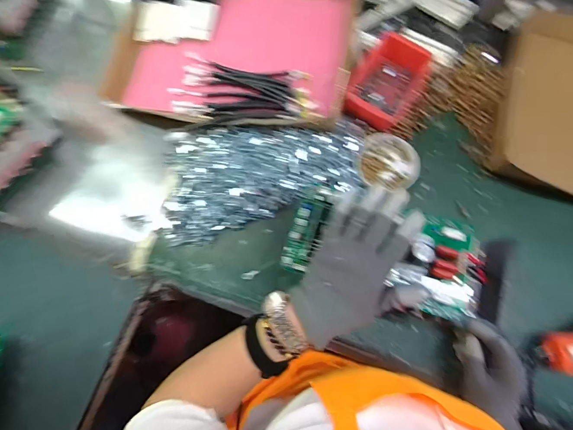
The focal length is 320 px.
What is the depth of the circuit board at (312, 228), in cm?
42.9
